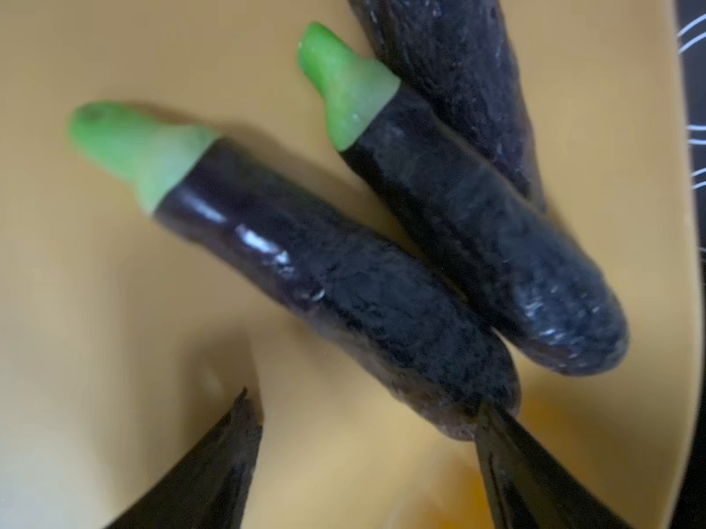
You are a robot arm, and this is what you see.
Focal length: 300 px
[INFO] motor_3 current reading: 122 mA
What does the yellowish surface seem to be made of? Smooth plastic
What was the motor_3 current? 122 mA
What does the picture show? Three dark, toy-like eggplants, two with visible green stems, lie on a yellowish-orange surface with dark gripper fingers at the bottom edge.
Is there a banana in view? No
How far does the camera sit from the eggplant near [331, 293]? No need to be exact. The depth of the eggplant near [331, 293] is 78mm.
